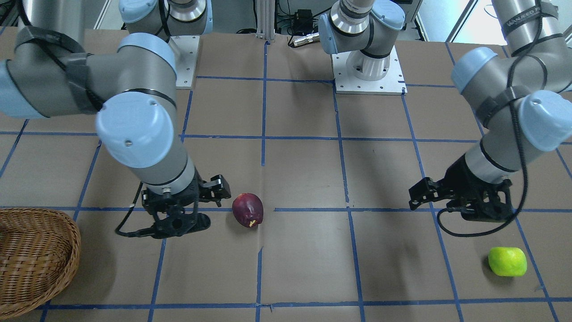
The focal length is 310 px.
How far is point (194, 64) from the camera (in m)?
1.100
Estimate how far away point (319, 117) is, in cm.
102.4
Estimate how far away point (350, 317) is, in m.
0.729
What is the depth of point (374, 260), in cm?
79.8
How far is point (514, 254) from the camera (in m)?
0.744
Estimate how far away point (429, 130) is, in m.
1.014
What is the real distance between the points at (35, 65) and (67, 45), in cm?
5.1
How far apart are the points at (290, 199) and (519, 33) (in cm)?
60.5
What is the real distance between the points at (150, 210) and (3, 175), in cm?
62.2
